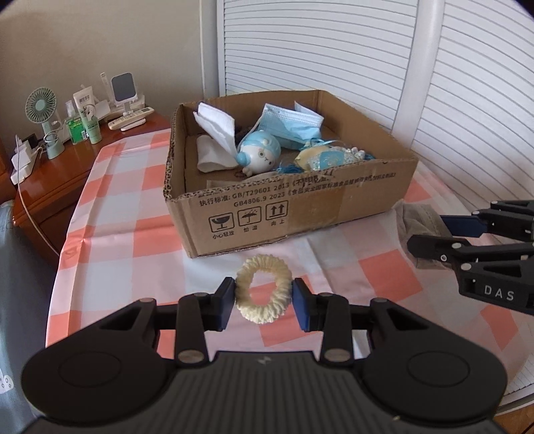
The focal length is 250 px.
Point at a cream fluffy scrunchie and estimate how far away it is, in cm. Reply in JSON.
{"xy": [262, 315], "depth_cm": 14.3}
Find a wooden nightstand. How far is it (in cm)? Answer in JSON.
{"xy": [60, 180], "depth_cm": 42.6}
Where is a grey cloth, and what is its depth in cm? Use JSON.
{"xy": [417, 217], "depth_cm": 18.6}
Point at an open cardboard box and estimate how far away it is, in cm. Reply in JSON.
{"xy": [300, 203], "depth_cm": 22.1}
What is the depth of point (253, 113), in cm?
39.3
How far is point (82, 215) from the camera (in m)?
0.272
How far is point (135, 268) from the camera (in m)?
0.225
